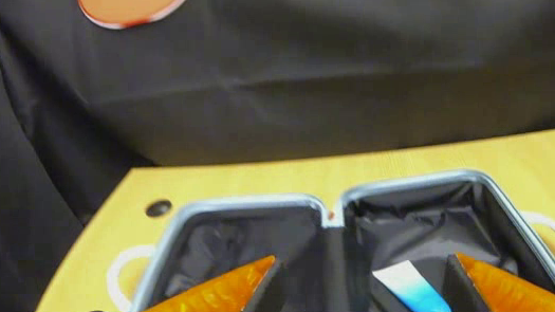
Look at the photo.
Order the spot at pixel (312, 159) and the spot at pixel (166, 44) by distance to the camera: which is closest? The spot at pixel (166, 44)
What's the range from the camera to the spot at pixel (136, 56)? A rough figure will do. 555 mm
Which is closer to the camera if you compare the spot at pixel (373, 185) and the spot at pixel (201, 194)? The spot at pixel (373, 185)
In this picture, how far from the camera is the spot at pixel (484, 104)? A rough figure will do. 511 mm
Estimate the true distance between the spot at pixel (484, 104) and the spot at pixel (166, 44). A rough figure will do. 584 mm
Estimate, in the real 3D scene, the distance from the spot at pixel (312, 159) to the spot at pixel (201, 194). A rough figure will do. 215 mm
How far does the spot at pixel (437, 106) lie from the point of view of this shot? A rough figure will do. 527 mm
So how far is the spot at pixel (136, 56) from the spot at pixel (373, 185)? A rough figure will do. 477 mm
